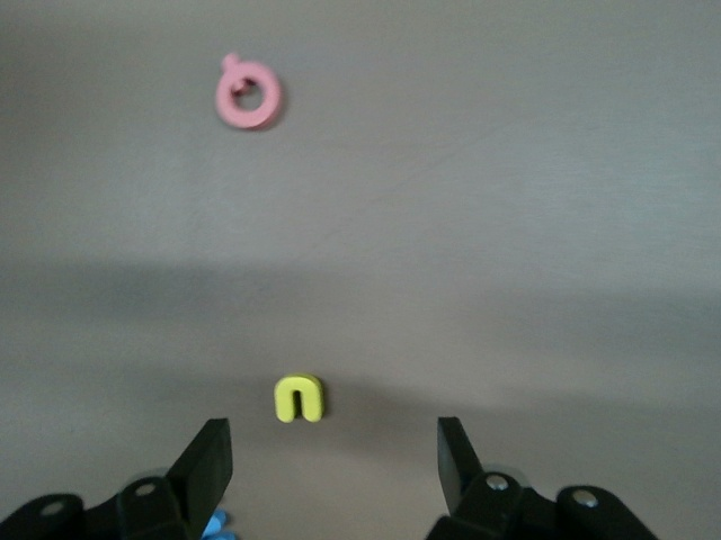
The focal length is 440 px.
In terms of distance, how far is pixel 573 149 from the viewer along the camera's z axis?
21.8 centimetres

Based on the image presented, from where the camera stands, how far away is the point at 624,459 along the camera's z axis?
22.4 cm

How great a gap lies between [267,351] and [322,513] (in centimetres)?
9.6

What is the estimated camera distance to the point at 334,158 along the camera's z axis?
0.229 metres

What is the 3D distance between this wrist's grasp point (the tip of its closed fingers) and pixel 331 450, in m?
0.084

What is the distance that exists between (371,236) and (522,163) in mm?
85

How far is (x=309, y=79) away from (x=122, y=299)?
16.0 centimetres

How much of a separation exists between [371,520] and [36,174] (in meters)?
0.270

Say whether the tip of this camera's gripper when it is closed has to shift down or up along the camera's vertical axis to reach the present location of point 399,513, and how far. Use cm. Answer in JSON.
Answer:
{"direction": "down", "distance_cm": 7.3}

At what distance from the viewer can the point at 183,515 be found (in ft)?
0.369

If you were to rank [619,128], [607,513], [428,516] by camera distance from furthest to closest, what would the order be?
[428,516] → [619,128] → [607,513]

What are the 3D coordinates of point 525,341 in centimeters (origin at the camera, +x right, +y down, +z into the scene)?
(8.4, 3.6, 22.6)

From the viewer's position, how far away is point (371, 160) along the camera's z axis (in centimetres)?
22.7

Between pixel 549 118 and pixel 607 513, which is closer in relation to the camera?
pixel 607 513

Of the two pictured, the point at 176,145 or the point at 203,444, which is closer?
the point at 203,444

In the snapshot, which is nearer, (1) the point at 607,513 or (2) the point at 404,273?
(1) the point at 607,513

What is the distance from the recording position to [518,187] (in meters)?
0.221

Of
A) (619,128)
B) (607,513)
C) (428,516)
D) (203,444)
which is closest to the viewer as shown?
(607,513)

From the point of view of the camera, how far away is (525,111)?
0.219 meters

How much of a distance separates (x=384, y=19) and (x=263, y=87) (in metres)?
0.072

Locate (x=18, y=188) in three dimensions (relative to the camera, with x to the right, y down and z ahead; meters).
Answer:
(-0.196, -0.048, 0.246)

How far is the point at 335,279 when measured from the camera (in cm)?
23.3

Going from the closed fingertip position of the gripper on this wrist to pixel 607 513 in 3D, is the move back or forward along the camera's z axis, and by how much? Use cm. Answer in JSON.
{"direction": "back", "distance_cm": 6.9}

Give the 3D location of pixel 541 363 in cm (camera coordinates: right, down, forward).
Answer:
(9.3, 4.8, 22.6)

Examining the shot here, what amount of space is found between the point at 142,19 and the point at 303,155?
116 millimetres

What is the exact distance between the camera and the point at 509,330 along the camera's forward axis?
0.741ft

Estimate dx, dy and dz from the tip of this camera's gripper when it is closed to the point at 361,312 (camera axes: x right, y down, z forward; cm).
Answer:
(1.0, -3.8, 6.9)
